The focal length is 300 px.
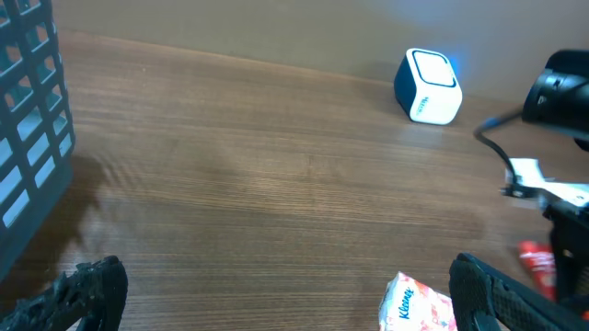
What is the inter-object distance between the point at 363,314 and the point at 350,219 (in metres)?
0.101

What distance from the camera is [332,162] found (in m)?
0.391

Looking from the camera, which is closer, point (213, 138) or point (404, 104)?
point (213, 138)

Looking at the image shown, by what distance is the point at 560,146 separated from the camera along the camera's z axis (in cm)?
56.2

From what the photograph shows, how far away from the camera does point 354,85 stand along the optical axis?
58.7 cm

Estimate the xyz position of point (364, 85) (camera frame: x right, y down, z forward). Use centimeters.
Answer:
(13.8, -16.2, 59.5)

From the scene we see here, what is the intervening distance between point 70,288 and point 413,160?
0.426 meters

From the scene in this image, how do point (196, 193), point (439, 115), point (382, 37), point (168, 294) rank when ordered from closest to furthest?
point (168, 294) < point (196, 193) < point (439, 115) < point (382, 37)

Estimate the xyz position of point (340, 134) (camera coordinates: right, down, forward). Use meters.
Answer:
(0.067, -0.047, 0.444)

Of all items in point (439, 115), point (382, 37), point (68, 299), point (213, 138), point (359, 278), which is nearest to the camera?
point (68, 299)

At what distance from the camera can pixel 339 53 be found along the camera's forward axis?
59.2 centimetres

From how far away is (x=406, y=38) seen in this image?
1.896 feet

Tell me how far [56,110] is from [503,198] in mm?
513

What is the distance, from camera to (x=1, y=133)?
179 millimetres

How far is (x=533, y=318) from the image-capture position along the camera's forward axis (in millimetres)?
64

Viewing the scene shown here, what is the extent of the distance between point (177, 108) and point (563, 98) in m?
0.418

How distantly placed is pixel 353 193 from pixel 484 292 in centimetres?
27.6

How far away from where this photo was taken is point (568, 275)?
0.874 feet

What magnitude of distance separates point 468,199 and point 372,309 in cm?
22.5

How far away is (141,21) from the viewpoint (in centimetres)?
52.9

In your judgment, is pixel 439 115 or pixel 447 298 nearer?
pixel 447 298

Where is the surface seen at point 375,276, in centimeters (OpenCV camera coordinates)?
(7.4, 10.2, 27.6)

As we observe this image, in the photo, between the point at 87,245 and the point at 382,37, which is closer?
the point at 87,245
